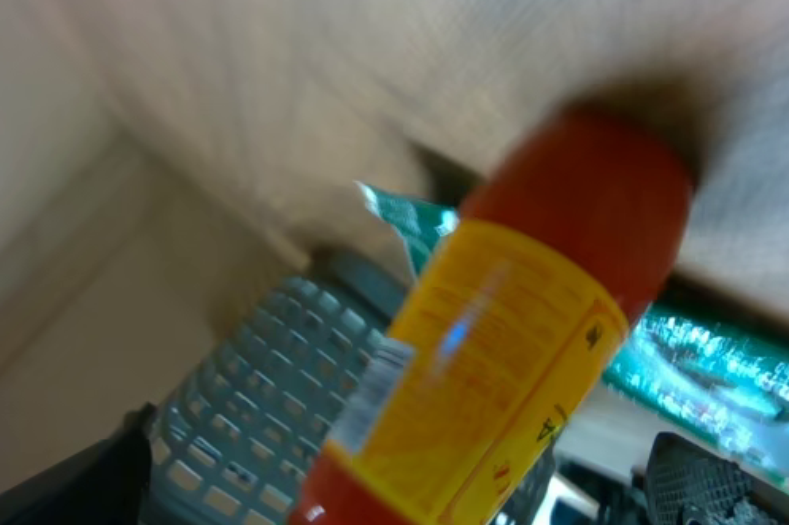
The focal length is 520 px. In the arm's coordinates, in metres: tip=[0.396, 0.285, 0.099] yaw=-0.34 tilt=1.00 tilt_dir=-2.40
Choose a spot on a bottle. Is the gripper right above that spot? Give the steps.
Bottle: pixel (550, 268)
Where the gripper would land: (670, 61)
Error right in the picture: about 0.005 m (as if seen from straight overhead; perspective puts the point's pixel left of the landing spot)
Error up in the picture: about -0.020 m
Picture right, in the arm's axes = (cos(yaw), sin(yaw)) = (cos(-0.34), sin(-0.34)) = (0.943, -0.333)
Picture up, in the arm's axes = (-sin(yaw), cos(yaw)) = (0.333, 0.943)
Move = error right * picture right + error up * picture up = 0.005 * (0.943, -0.333) + (-0.020) * (0.333, 0.943) = (-0.002, -0.021) m
New position = tip + move = (0.396, 0.285) + (-0.002, -0.021) = (0.394, 0.264) m
Distance to move = sqrt((-0.002)^2 + (-0.021)^2) = 0.021 m
Lined up (within 0.02 m)? 0.021 >= 0.02, so no
